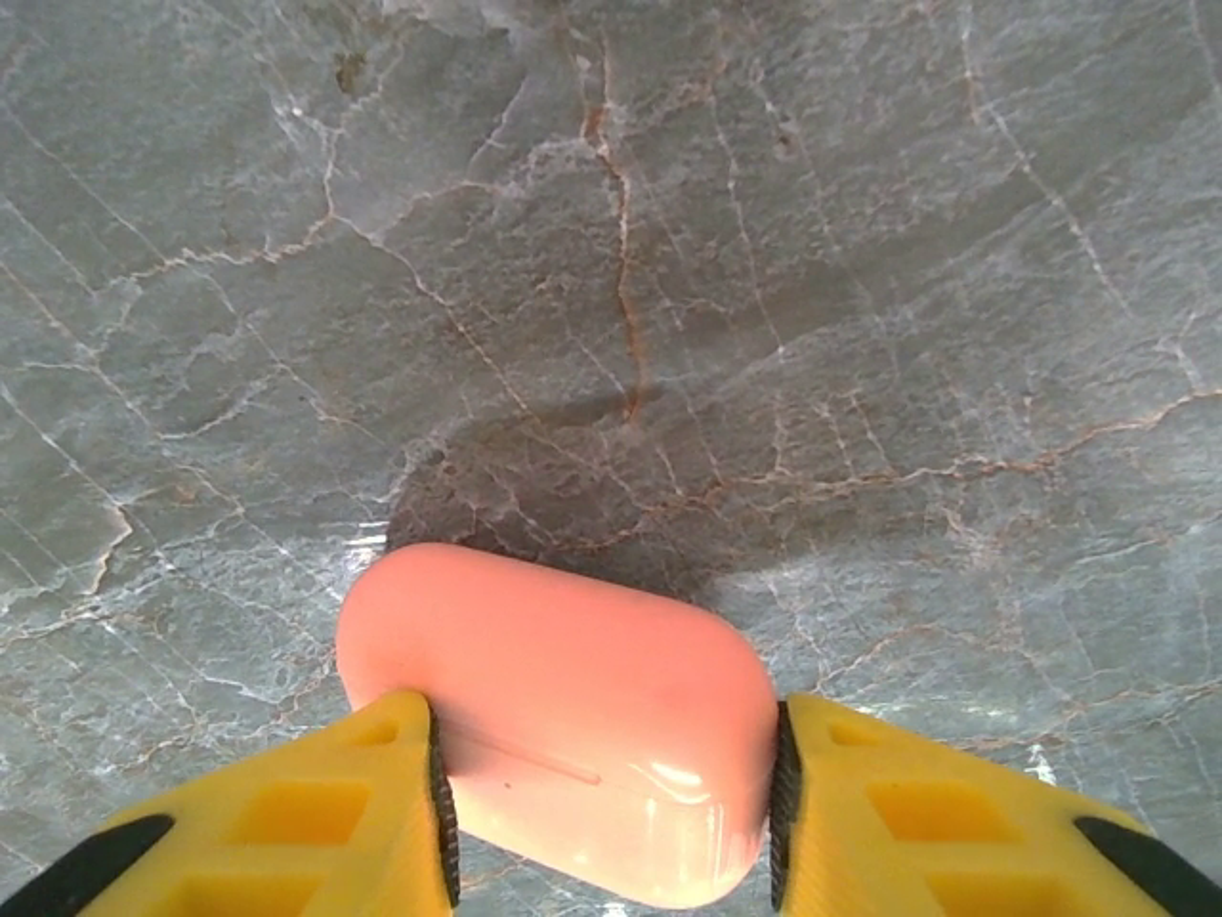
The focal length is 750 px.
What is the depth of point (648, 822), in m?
0.08
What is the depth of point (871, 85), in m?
0.08
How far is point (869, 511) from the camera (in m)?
0.10
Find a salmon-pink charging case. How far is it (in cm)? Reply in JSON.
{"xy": [608, 711], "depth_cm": 8.0}
